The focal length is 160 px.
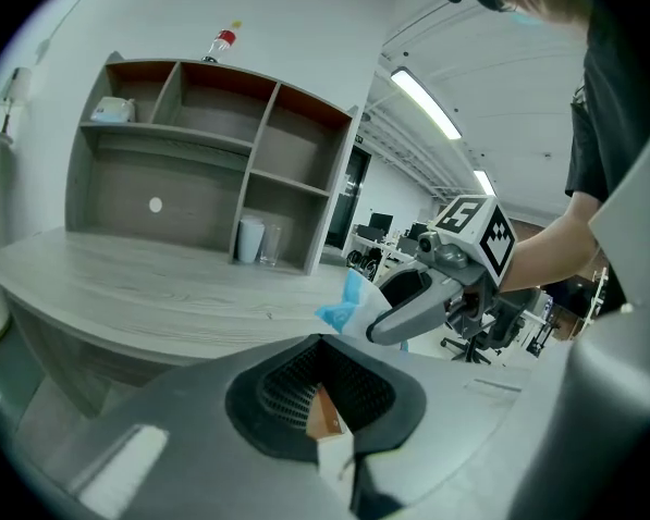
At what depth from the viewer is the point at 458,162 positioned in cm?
250.1

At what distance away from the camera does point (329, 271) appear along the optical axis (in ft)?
9.961

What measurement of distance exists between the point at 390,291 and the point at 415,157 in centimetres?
416.3

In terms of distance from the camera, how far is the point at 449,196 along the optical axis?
160.18 inches

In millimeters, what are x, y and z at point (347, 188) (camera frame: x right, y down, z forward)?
(510, -1579, 3445)

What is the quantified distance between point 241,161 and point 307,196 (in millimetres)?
264

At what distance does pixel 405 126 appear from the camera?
7.268ft

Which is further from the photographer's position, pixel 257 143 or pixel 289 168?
pixel 289 168

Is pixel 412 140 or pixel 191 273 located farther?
pixel 412 140

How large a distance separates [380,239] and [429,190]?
286.9 centimetres

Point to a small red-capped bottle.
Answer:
(223, 39)

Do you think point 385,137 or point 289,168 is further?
point 385,137

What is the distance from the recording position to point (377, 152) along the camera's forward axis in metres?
3.322

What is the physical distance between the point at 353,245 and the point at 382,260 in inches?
36.27

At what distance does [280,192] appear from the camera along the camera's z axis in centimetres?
55.1

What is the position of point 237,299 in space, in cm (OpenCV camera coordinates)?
(-17.7, 8.2, 30.8)

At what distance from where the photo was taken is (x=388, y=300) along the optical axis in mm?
206

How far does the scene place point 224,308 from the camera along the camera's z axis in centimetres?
26.9
